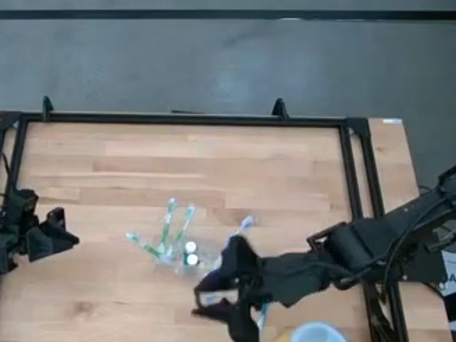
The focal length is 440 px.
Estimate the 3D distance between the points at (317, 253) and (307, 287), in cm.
6.8
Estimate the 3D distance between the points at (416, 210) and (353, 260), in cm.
12.0
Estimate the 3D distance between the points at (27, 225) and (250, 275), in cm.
42.6
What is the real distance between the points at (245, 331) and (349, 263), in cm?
16.7
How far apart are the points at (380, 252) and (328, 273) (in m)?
0.076
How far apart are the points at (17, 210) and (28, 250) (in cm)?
7.3
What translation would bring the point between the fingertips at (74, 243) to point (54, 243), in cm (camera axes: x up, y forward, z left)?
0.1, -1.1, 3.2
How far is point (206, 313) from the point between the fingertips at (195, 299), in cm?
3.9
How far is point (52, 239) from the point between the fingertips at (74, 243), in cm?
3.9
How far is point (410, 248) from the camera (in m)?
0.884
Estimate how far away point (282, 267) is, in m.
0.559
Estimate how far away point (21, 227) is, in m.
0.789
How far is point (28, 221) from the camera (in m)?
0.807
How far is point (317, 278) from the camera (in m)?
0.560
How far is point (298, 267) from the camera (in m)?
0.552
